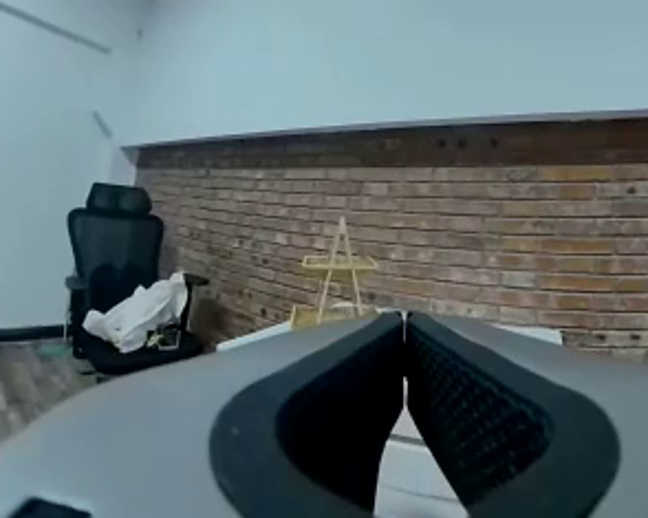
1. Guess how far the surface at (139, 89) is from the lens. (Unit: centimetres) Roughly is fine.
210 centimetres
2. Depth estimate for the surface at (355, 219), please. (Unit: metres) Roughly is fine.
1.28 metres
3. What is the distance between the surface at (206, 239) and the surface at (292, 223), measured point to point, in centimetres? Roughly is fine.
62 centimetres
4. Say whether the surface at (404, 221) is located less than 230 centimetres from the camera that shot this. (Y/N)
Y
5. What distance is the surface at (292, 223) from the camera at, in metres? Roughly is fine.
1.48 metres
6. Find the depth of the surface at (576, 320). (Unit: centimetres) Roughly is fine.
88 centimetres
